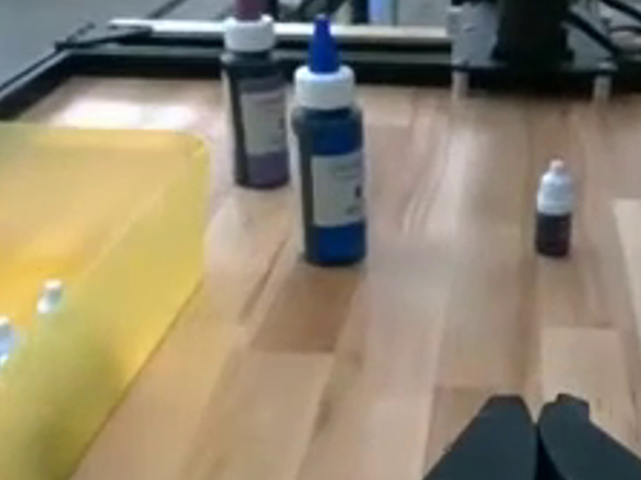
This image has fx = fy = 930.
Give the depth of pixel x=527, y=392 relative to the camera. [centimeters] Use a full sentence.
Pixel x=527, y=392 sits 36.5 cm from the camera.
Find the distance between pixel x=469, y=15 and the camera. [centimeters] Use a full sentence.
Pixel x=469, y=15 has a depth from the camera of 79.6 cm.
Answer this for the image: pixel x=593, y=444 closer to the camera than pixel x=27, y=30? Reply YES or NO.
YES
